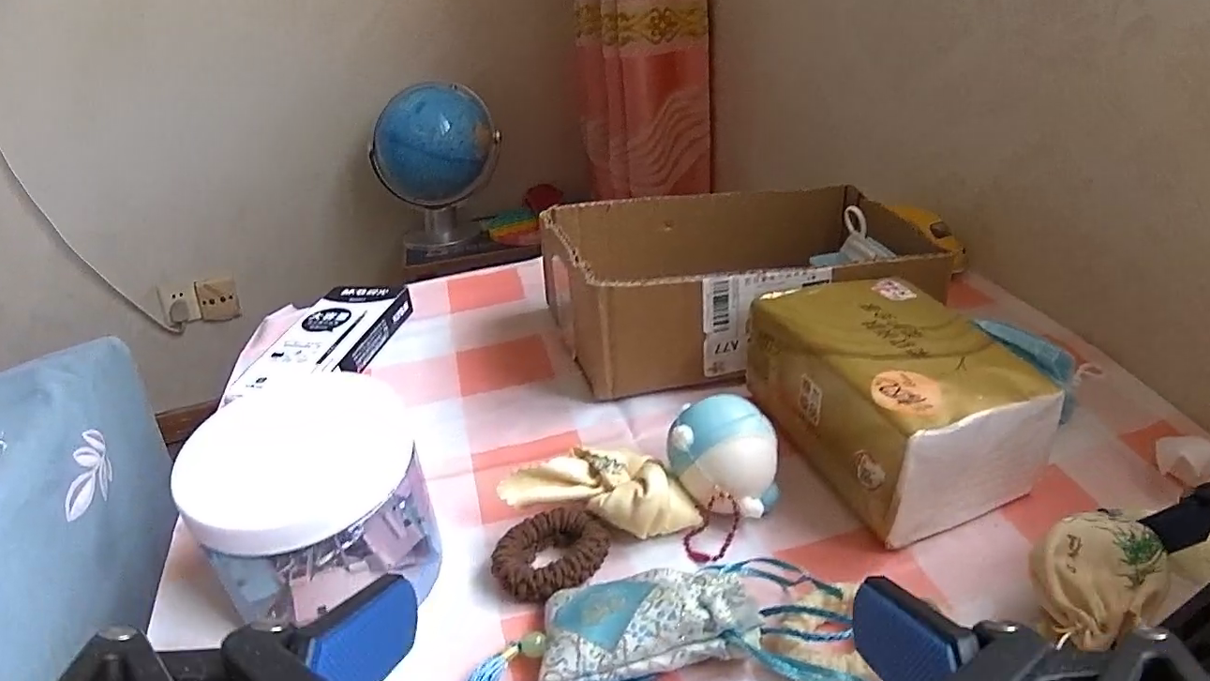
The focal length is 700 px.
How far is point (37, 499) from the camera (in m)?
0.510
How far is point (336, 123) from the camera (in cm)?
112.1
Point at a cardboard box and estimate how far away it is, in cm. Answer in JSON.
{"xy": [650, 284], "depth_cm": 33.9}
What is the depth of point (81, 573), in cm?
55.7
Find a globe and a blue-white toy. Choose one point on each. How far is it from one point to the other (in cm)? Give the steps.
Globe: pixel (437, 140), depth: about 102.2 cm
Blue-white toy: pixel (724, 445), depth: about 27.9 cm
Gap in the image plane: about 57.2 cm
Depth gap = 102.2 - 27.9 = 74.3 cm
Straight-line distance = sqrt(gap in the image plane^2 + depth gap^2) = sqrt(57.2^2 + 74.3^2) = 93.8 cm
